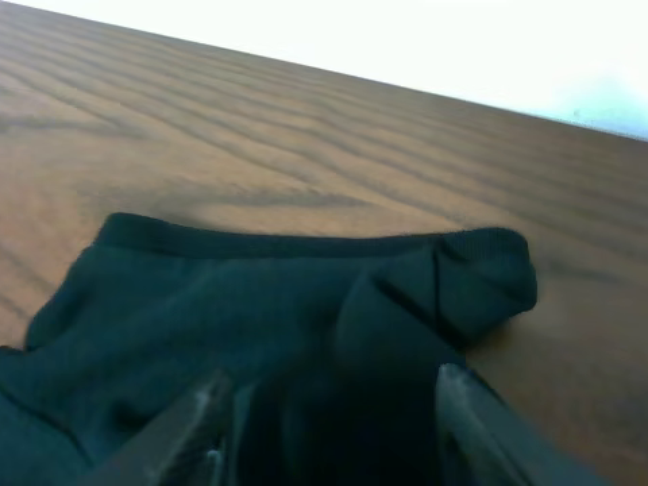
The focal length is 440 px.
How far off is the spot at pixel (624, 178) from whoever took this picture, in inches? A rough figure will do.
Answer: Approx. 6 inches
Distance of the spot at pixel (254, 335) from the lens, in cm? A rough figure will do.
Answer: Approx. 13 centimeters
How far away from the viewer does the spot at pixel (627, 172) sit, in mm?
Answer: Approx. 164 millimeters
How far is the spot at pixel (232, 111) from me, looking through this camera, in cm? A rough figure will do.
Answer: Approx. 21 centimeters
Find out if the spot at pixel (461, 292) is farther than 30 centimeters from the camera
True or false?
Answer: False
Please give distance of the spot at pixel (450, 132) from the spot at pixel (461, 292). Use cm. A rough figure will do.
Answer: Approx. 8 centimeters
